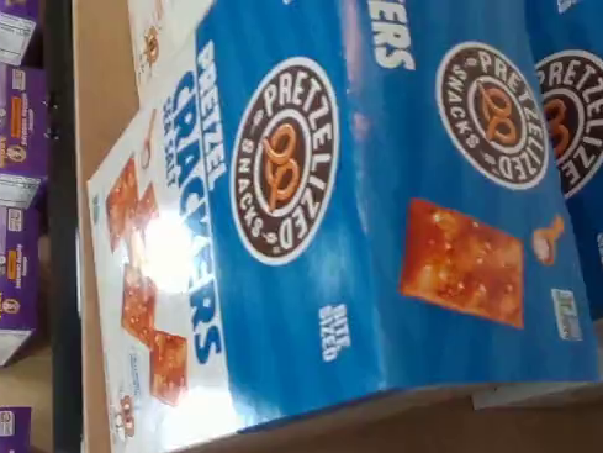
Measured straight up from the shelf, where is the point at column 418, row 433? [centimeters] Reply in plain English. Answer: It's 0.0 cm up.
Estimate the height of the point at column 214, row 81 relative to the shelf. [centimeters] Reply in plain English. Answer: Its height is 14.7 cm.
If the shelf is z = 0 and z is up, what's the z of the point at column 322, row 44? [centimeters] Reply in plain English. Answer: It's 20.3 cm up.
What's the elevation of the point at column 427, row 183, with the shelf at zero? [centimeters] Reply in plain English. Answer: It's 21.7 cm up.
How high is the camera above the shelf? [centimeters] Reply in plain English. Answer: The camera is at 34.2 cm.
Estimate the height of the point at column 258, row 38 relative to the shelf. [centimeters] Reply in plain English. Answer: Its height is 17.4 cm.
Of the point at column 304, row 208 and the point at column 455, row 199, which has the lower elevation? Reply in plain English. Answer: It's the point at column 304, row 208.
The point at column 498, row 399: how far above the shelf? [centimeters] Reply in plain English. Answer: Its height is 1.6 cm.
